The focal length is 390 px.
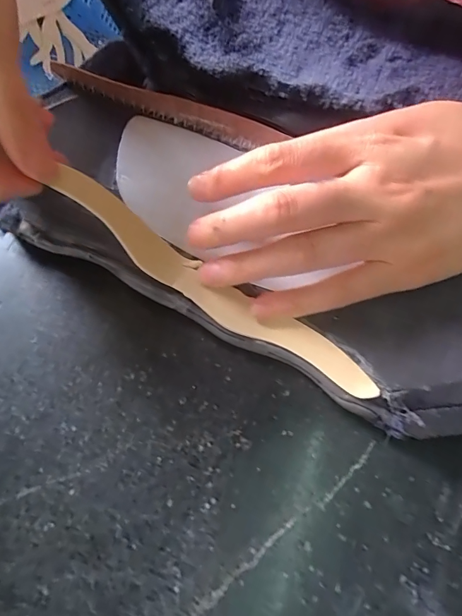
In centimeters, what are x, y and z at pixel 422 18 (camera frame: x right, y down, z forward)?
(10.8, -16.4, 21.9)

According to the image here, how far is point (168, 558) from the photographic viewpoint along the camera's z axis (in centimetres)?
16.4

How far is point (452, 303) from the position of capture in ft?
0.603

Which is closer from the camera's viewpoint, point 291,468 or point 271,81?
point 291,468

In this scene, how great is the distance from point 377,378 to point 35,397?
15.9 cm

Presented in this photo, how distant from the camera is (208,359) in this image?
196mm

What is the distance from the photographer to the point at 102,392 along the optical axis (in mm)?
190

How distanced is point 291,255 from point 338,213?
25mm

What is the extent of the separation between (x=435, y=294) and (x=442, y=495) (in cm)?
8.5

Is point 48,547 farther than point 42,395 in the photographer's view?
No

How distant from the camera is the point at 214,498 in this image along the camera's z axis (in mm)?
172

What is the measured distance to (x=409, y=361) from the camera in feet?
0.575

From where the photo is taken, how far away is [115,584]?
0.527ft

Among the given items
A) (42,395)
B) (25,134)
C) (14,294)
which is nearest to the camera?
(25,134)

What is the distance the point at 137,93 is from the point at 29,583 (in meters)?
0.240

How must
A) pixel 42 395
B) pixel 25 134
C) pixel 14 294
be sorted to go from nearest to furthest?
1. pixel 25 134
2. pixel 42 395
3. pixel 14 294

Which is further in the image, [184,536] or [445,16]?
[445,16]

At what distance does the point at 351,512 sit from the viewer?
170 mm

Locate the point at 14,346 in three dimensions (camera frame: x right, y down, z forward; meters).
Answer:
(-0.111, 0.020, 0.199)

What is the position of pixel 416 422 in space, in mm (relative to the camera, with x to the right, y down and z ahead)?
(75, 46, 167)

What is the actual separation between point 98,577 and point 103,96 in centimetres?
24.1

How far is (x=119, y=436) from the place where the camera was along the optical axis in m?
0.182

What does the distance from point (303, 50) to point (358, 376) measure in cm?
17.4
